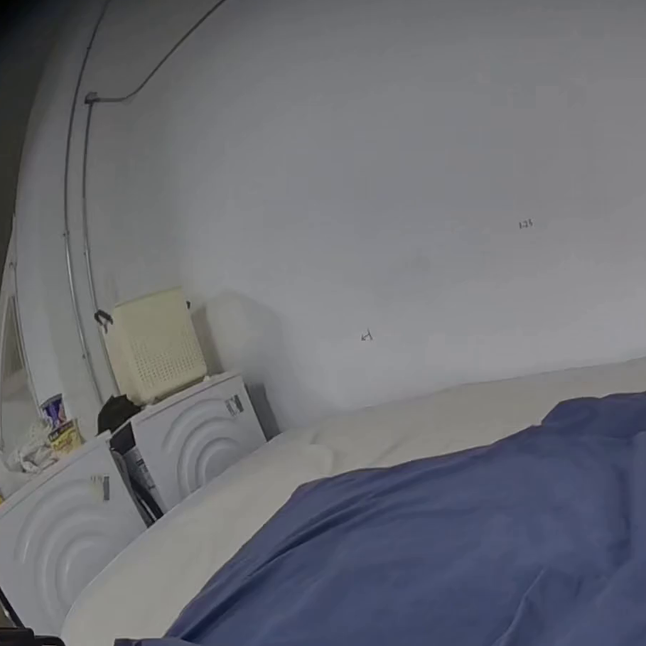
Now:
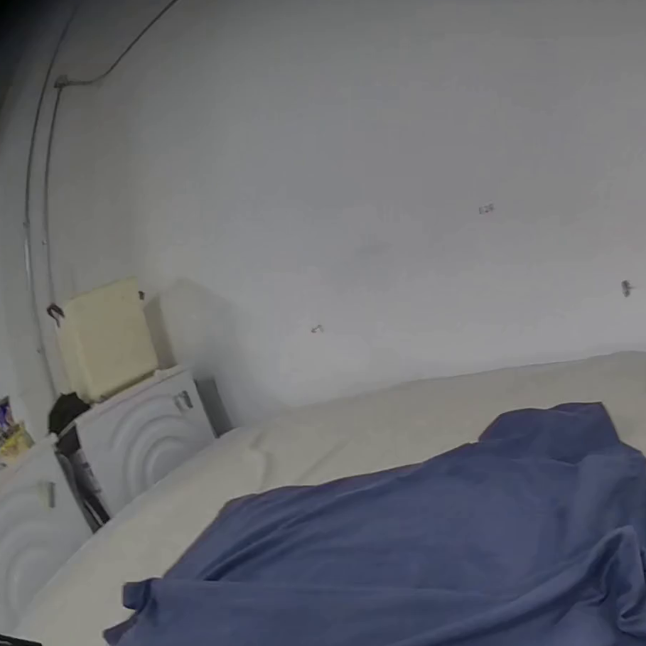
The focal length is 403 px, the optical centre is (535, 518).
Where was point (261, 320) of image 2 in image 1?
[310, 329]
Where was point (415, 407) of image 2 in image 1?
[469, 405]
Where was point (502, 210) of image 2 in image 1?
[540, 224]
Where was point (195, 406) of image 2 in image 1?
[246, 410]
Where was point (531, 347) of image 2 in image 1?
[571, 351]
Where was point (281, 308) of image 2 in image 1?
[330, 317]
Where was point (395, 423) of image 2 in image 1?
[453, 418]
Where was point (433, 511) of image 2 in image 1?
[508, 479]
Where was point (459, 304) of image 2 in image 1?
[503, 312]
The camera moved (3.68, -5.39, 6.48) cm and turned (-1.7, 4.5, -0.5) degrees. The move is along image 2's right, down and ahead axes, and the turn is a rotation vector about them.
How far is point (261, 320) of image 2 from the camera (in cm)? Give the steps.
In image 1: (310, 329)
Lens distortion: too large to triangulate
Depth by eye: about 112.9 cm
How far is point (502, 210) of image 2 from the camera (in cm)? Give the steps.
In image 1: (540, 224)
Lens distortion: too large to triangulate
Depth by eye: about 88.3 cm
